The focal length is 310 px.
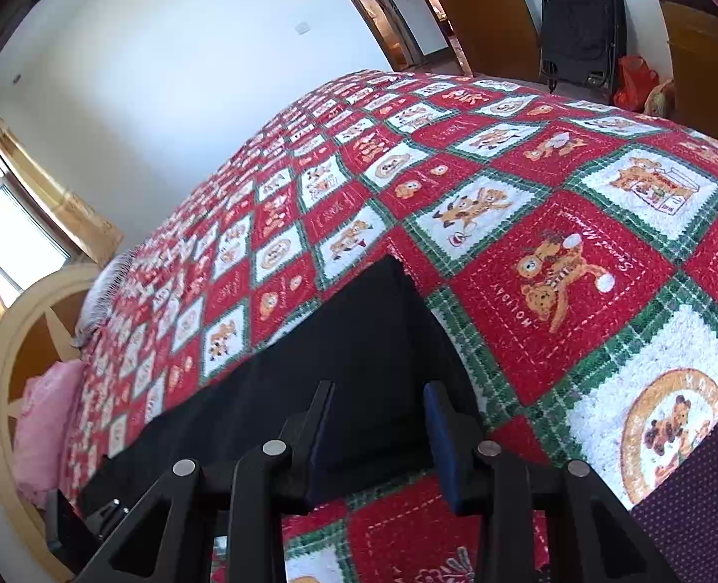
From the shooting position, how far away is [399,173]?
0.340 metres

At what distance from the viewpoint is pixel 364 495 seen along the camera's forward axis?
119 mm

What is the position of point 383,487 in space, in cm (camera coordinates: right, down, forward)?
(1.0, 8.7, 11.6)

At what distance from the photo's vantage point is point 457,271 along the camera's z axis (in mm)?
178

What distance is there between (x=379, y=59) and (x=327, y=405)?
8.518 ft

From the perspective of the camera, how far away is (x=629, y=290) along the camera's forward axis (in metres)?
0.090

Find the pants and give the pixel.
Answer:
(325, 365)

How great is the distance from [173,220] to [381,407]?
4.749 feet

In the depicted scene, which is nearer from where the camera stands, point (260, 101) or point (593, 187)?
point (593, 187)

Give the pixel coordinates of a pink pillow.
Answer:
(45, 415)

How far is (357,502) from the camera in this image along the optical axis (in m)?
0.119

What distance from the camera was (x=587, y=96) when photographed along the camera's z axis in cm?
109.7

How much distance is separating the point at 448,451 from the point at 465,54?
313.3 centimetres

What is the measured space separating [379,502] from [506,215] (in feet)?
0.591

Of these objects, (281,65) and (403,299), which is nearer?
(403,299)

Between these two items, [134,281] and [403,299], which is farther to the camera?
[134,281]

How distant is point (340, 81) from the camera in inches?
41.09

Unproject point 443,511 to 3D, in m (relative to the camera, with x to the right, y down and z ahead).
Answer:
(0.032, 0.085, 0.093)

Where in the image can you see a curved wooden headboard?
[5, 355]

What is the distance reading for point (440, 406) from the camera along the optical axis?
0.091 metres
